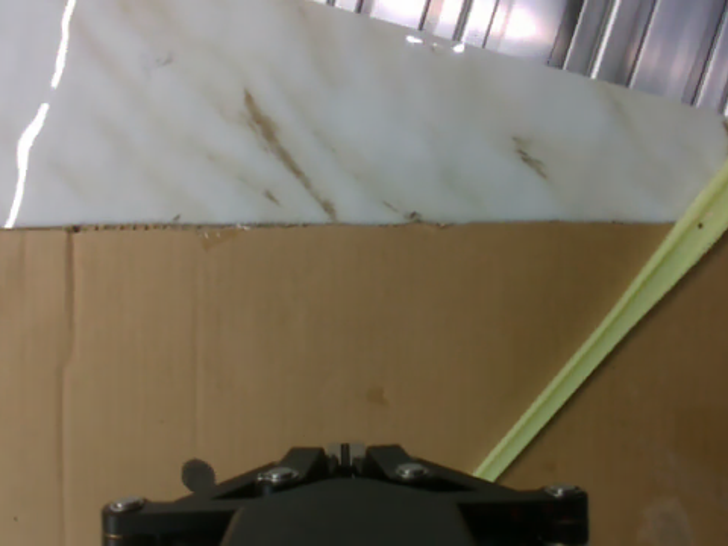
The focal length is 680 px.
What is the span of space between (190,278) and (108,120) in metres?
0.110

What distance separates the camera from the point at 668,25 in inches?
15.79

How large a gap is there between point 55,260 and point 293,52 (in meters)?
0.195

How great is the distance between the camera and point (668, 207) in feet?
1.326

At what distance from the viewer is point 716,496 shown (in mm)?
405

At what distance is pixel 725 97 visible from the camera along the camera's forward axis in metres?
0.401

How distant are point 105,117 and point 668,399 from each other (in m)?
0.378

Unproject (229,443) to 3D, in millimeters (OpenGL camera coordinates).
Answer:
(-82, -105, -422)

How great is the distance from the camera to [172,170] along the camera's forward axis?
0.423 metres

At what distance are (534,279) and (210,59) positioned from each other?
23.7 cm

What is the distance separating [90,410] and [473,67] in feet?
1.033

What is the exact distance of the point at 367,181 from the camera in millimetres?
416

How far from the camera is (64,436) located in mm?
429

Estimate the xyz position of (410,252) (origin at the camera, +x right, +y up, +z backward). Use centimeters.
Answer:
(2.8, 1.2, -41.2)

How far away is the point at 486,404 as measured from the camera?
41.0 cm

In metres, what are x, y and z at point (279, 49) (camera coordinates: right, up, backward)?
(-0.051, 0.136, -0.416)

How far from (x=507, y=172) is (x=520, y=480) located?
0.600 ft

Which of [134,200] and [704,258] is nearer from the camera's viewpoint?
[704,258]

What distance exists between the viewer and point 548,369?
0.407m

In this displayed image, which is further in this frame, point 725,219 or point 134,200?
point 134,200
